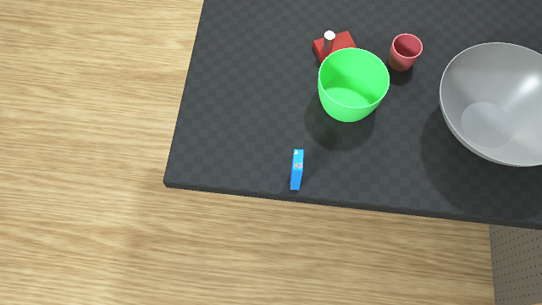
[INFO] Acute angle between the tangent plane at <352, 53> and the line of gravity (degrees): 4°
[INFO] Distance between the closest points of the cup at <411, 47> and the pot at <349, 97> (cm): 4.3 centimeters
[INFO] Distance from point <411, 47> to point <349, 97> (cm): 13.6 centimeters
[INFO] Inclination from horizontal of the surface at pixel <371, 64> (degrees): 84°
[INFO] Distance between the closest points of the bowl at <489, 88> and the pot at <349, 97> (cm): 7.0 centimeters
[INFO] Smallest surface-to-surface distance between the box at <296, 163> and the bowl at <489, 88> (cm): 20.3 centimeters
